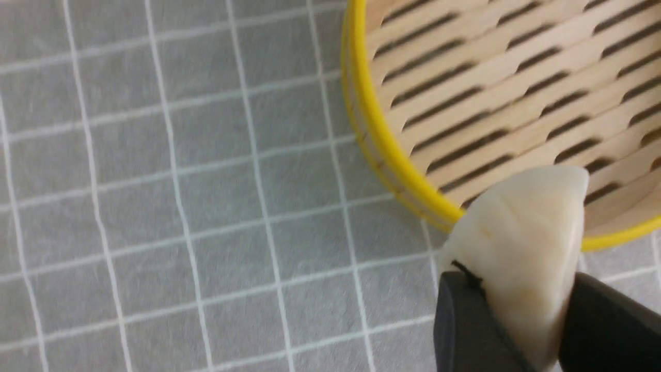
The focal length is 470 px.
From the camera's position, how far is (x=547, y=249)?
0.320 ft

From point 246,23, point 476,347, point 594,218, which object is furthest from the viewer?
point 246,23

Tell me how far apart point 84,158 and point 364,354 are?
0.209 metres

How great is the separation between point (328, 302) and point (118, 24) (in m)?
0.215

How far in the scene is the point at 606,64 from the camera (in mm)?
276

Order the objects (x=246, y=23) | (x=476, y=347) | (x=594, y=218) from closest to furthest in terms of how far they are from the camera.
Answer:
(x=476, y=347), (x=594, y=218), (x=246, y=23)

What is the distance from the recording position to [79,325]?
0.920ft

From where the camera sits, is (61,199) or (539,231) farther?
(61,199)

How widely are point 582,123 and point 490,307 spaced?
0.727ft

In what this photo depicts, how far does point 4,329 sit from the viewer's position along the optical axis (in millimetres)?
277

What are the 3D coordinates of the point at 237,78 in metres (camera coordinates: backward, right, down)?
(-0.292, -0.060, -0.071)

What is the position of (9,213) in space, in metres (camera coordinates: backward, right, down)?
(-0.280, -0.194, 0.013)

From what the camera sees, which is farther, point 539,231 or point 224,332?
point 224,332

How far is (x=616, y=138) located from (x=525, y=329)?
224 millimetres

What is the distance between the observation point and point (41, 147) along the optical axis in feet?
0.927

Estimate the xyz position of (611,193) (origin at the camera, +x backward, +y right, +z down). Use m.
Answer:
(-0.272, 0.161, 0.001)

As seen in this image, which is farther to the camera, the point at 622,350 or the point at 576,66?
the point at 576,66

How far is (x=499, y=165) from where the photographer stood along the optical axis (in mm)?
277

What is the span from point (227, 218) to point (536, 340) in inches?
8.59

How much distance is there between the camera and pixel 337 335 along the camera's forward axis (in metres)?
0.291

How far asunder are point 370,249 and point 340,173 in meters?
0.052

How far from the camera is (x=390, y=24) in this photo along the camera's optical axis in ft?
0.905

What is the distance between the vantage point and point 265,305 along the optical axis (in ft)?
0.946
